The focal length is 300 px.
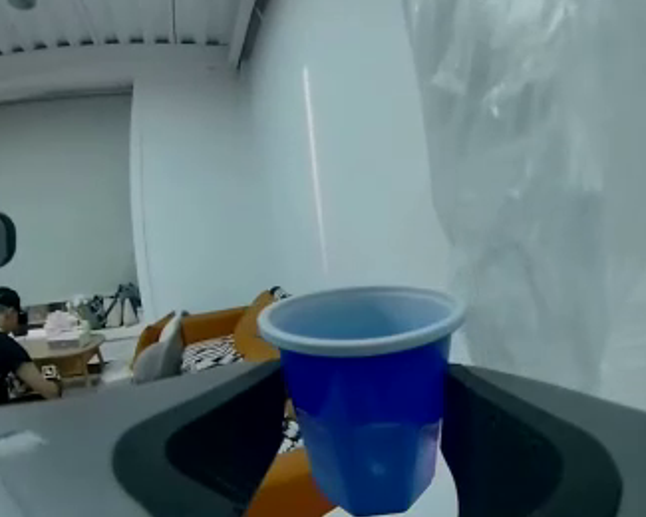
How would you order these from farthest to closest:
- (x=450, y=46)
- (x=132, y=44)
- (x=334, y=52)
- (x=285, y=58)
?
(x=132, y=44) > (x=285, y=58) > (x=334, y=52) > (x=450, y=46)

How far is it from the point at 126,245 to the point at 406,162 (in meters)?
2.836

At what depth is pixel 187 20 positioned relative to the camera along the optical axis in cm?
208.5

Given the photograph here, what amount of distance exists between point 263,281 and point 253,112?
1.535 metres

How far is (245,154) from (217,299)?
134.7cm

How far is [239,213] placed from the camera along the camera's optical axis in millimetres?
2722

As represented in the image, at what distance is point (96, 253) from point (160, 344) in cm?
142.3

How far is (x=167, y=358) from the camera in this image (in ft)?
6.035

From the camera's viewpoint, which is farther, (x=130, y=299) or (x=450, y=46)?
(x=130, y=299)

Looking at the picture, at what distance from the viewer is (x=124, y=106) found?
2.508 metres

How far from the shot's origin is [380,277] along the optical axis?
92.6 cm

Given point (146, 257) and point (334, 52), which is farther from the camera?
point (146, 257)

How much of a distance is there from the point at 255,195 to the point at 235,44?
1382mm

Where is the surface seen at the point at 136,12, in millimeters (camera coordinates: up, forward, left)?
(1943, 1852, 1638)

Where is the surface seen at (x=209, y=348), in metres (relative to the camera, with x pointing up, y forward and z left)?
(-0.555, 1.812, 0.691)

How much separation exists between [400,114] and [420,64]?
142 millimetres

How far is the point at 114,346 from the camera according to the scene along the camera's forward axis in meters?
2.406

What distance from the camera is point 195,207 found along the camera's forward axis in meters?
2.608

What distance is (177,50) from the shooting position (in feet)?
7.897

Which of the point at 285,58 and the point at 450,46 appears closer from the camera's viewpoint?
the point at 450,46

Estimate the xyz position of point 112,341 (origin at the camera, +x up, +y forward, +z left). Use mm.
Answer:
(-751, 2421, 1839)

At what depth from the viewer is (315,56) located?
114.7 cm

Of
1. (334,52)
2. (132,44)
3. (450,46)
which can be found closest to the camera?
(450,46)
